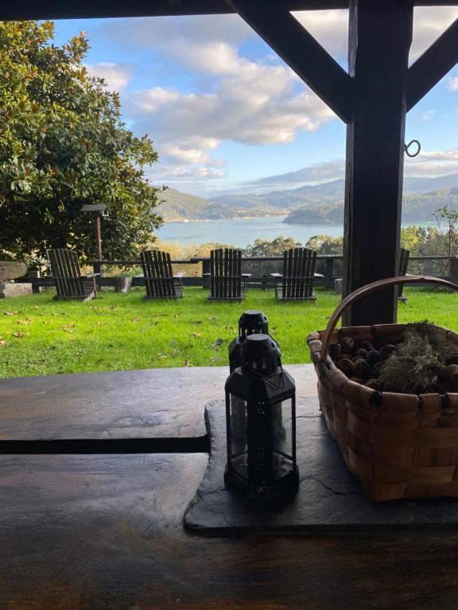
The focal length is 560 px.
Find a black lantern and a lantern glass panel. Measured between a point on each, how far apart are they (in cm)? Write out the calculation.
Black lantern: pixel (261, 422), depth ≈ 71.0 cm
Lantern glass panel: pixel (238, 436), depth ≈ 79.2 cm
Offset across the image ≈ 4.5 cm
Depth offset = 79.2 − 71.0 = 8.2 cm
Total distance = √(offset across the image² + depth offset²) = √(4.5² + 8.2²) = 9.4 cm
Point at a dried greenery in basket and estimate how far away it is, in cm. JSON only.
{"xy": [421, 362], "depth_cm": 70.5}
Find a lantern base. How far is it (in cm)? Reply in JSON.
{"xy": [265, 492], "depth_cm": 73.6}
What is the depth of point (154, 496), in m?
0.761
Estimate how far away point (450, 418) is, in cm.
64.8
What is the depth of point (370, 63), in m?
1.172
